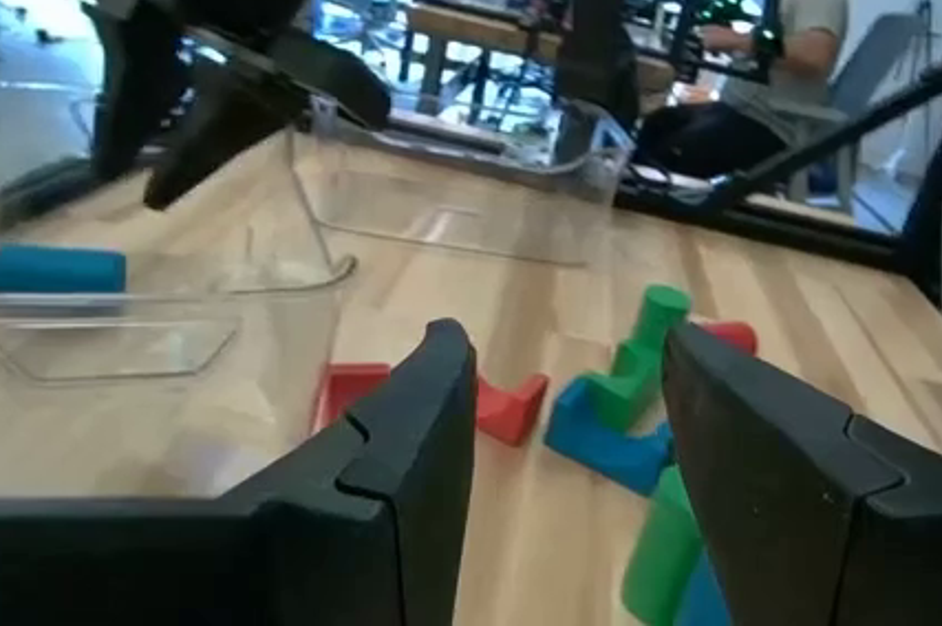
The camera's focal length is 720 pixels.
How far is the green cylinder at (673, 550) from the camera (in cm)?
24.4
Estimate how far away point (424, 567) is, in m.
0.069
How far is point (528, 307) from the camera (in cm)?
43.6
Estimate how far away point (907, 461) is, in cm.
6.4
